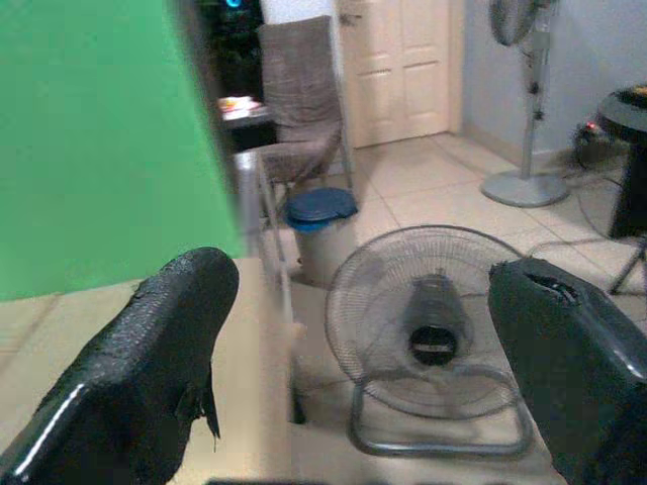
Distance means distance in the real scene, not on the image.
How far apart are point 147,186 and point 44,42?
0.415 ft

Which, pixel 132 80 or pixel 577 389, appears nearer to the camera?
pixel 577 389

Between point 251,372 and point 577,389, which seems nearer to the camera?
point 577,389

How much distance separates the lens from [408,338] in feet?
2.548

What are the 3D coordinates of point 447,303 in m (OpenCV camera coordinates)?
(0.228, 0.117, 0.786)

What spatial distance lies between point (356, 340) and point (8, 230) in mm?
606

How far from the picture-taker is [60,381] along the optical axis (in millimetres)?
58

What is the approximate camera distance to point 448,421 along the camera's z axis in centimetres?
92.4

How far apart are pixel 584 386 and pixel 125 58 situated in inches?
13.96

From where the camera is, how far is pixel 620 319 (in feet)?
0.224

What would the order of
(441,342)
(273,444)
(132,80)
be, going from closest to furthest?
(273,444)
(132,80)
(441,342)

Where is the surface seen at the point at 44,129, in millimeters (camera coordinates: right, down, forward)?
(-232, -92, 337)

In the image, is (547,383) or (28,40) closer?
(547,383)

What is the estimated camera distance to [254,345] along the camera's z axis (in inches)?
12.28

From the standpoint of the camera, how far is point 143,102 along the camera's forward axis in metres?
0.331

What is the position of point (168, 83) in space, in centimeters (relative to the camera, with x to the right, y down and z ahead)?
(-12.6, -12.6, 32.5)

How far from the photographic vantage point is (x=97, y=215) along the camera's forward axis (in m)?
0.381

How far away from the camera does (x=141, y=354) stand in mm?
61

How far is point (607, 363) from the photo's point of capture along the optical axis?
2.48 inches

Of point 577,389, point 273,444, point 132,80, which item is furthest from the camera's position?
point 132,80

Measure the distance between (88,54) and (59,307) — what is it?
0.243m

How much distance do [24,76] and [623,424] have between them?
405 mm

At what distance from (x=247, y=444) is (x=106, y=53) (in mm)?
296
